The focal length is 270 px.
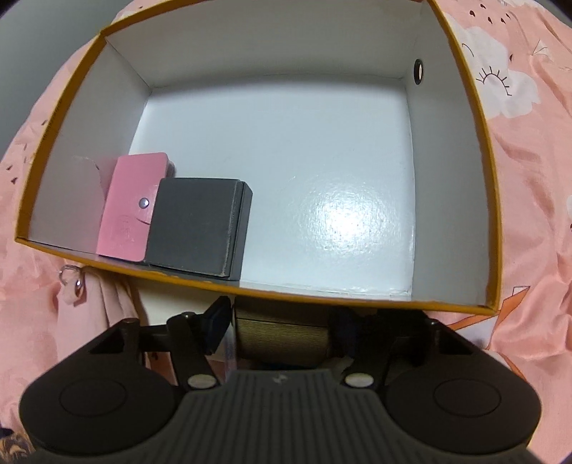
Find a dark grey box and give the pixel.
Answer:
[196,226]

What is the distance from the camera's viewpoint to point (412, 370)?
58mm

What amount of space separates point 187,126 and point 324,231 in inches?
6.31

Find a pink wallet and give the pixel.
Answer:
(131,210)

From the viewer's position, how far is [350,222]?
0.192m

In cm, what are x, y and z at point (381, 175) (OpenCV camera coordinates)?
(7.1, -5.5, 19.3)

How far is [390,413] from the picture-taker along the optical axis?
45 millimetres

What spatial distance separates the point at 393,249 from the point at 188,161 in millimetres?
184

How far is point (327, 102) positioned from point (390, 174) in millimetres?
82

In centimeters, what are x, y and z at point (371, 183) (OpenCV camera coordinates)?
(6.2, -4.8, 19.4)

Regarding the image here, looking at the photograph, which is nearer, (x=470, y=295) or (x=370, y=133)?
(x=470, y=295)

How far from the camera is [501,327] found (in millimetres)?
143

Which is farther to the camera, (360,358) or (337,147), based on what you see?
(337,147)

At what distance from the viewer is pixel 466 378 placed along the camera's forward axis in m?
0.050

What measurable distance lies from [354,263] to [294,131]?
4.65 inches

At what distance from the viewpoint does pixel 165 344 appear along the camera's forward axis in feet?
0.269

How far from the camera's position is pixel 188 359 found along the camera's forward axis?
0.065 m

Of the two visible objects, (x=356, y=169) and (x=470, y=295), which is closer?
(x=470, y=295)

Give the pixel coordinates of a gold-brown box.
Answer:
(282, 339)

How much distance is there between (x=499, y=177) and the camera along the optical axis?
0.167 meters
